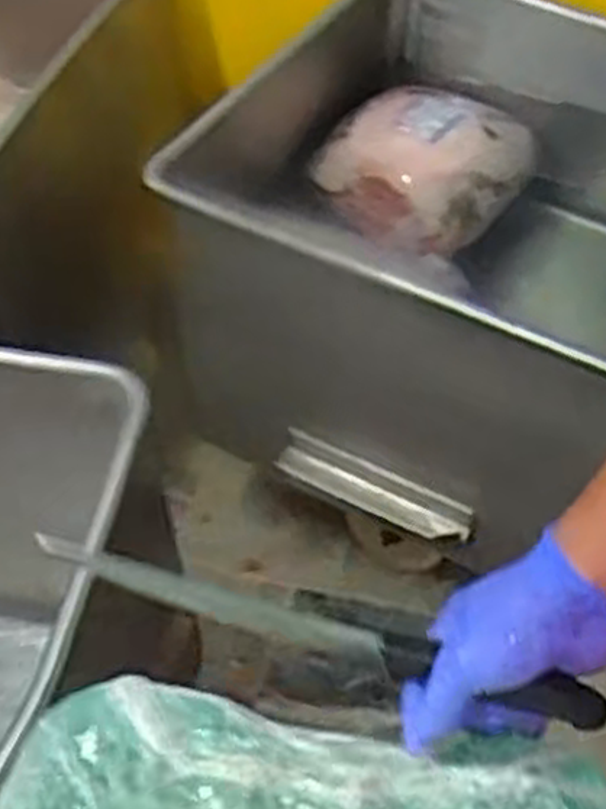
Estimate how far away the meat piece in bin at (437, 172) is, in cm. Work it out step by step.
Edge pixels: (487, 103), (365, 236)
True span: about 26.0 cm
Apparent span = sqrt((487 - 365)^2 + (236 - 103)^2) = 180 px
Focal length: about 1090 px
Depth = focal length * true span / apparent span = 1090 * 26.0 / 180 = 157.4 cm
